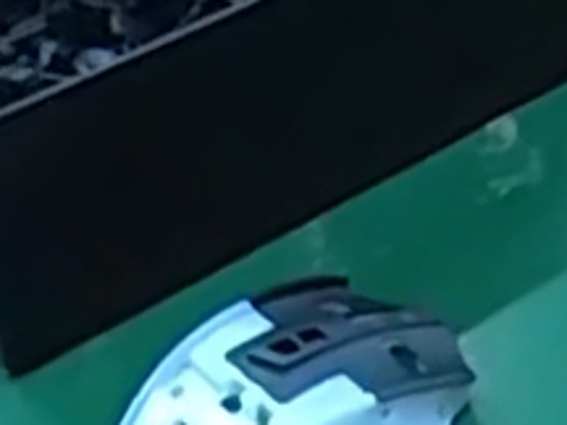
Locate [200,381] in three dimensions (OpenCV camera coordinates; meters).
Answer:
(-0.021, 0.045, 0.426)

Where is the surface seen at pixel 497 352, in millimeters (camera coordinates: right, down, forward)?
(63, 41, 465)

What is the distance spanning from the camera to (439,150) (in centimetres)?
54.7

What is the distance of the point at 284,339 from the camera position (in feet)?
1.399

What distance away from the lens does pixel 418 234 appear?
50.6cm

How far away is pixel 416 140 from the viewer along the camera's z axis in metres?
0.543

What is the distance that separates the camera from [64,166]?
1.511ft

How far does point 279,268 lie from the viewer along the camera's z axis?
0.501 m

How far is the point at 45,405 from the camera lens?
478mm

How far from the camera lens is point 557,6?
0.546 m

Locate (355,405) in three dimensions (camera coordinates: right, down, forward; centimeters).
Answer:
(1.9, 5.0, 41.3)

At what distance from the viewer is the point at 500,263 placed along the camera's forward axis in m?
0.496
